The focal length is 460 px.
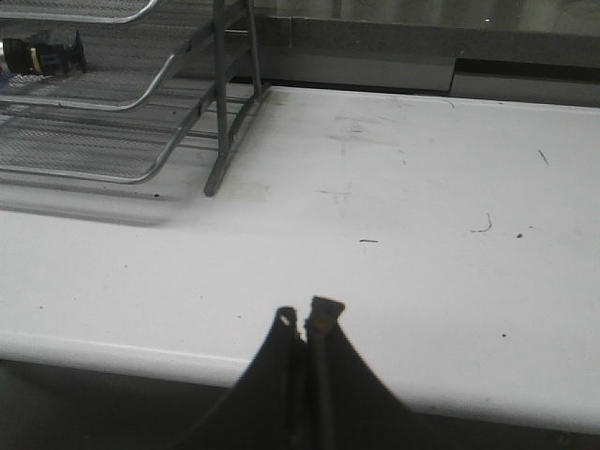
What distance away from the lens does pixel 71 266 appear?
350mm

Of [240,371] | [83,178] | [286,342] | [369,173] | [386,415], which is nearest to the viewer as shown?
[386,415]

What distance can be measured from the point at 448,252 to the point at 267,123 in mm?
289

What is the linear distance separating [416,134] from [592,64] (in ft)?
0.817

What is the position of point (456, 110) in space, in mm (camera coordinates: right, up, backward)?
(210, 138, -614)

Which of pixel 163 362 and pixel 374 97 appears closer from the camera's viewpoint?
pixel 163 362

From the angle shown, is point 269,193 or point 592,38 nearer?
point 269,193

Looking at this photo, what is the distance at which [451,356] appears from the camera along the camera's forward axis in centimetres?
29.1

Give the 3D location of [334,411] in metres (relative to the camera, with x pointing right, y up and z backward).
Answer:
(0.006, -0.030, -0.070)

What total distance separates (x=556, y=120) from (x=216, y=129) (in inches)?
16.87

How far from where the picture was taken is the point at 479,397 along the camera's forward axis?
10.59 inches

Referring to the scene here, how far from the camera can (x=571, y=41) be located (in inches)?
22.60

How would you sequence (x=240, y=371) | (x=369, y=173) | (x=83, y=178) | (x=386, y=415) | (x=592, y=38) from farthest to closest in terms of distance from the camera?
(x=592, y=38) > (x=369, y=173) > (x=83, y=178) > (x=240, y=371) > (x=386, y=415)

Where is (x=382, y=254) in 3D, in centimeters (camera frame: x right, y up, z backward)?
(6.8, -3.2, -37.2)

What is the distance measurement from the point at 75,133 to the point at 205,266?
0.264m

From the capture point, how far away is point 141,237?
381mm

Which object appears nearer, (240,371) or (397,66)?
(240,371)

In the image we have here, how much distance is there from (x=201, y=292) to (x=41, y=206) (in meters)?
0.186

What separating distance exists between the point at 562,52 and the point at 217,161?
0.454m

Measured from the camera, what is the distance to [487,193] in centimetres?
45.1

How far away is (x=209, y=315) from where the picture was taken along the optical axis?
0.314 metres

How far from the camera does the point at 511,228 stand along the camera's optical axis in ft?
1.325

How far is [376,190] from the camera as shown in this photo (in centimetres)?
45.0
